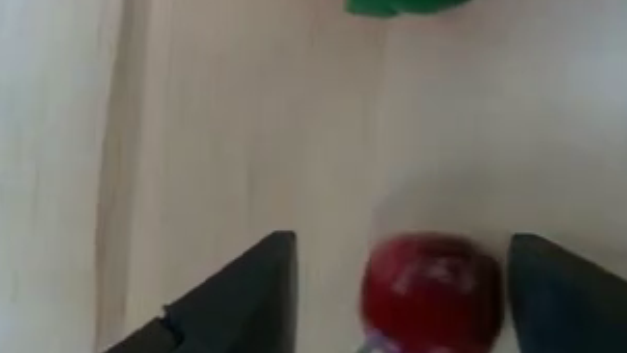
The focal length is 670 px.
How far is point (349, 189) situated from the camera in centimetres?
11.8

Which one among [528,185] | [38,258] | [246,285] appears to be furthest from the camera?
[38,258]

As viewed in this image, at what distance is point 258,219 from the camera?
12.3 cm

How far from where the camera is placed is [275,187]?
0.121 metres

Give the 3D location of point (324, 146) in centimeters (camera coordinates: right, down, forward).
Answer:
(0.2, -0.5, 11.9)

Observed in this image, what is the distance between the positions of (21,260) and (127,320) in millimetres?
25

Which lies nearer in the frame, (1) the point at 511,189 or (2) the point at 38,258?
(1) the point at 511,189

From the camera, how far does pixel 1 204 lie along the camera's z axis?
134 millimetres

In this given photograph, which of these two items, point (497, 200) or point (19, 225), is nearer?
point (497, 200)

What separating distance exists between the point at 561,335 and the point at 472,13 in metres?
0.054

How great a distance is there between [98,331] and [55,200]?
0.026 metres

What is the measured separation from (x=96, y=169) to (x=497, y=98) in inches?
2.94

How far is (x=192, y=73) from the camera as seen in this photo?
0.123 metres

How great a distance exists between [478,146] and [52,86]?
0.080 meters

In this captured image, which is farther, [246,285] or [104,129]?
[104,129]

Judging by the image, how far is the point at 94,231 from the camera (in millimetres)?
130

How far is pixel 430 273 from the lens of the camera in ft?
0.333

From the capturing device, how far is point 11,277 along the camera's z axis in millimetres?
135

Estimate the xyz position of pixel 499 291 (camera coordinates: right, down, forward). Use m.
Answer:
(0.030, 0.019, 0.109)

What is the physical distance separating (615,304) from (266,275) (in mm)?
43

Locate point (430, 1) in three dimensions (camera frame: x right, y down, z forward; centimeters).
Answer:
(1.6, -2.4, 9.2)

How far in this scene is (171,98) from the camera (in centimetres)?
12.4

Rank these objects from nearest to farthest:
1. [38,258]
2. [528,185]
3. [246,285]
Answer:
[246,285], [528,185], [38,258]
